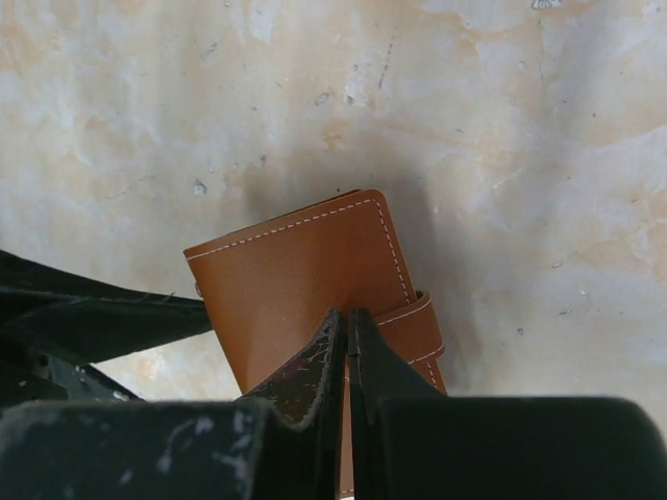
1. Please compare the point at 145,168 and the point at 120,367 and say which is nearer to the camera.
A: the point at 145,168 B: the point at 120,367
A
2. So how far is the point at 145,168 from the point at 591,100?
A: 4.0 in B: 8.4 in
B
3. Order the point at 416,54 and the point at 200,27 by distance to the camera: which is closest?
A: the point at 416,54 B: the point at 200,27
A
